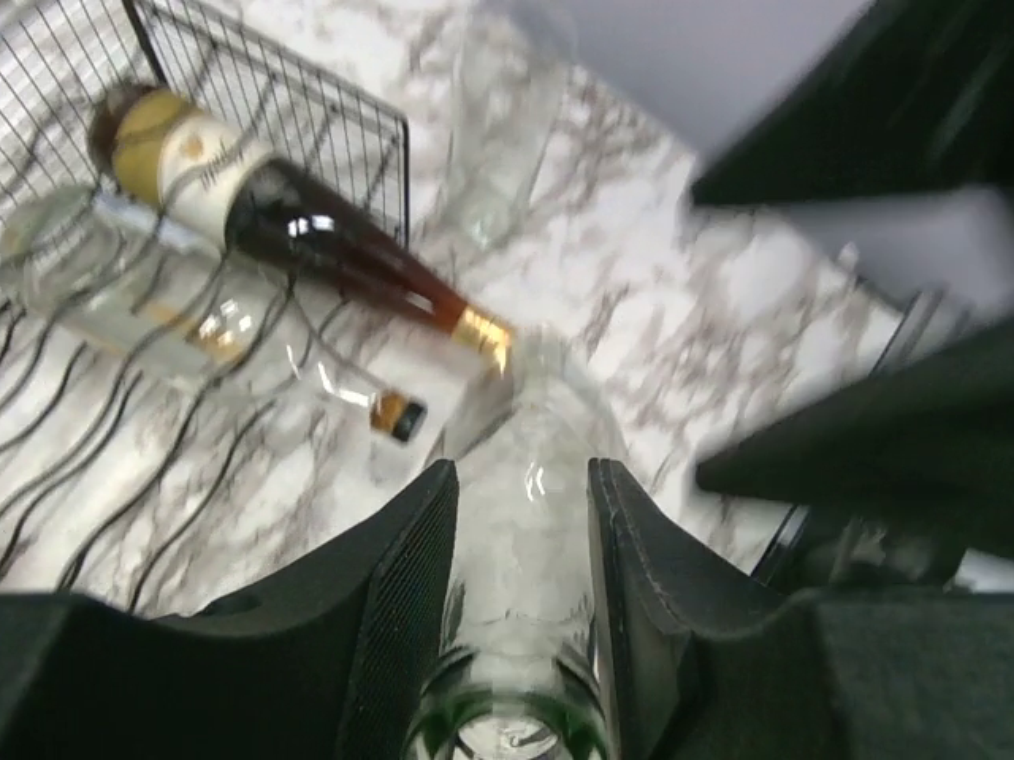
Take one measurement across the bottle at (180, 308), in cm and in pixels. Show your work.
Physical size ≈ 25.5 cm
Edges: (4, 227), (422, 419)
Apparent size = √((422 − 4)² + (419 − 227)²) = 460 px
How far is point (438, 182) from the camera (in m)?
0.55
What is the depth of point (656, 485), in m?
0.50
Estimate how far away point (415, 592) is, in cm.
10.4
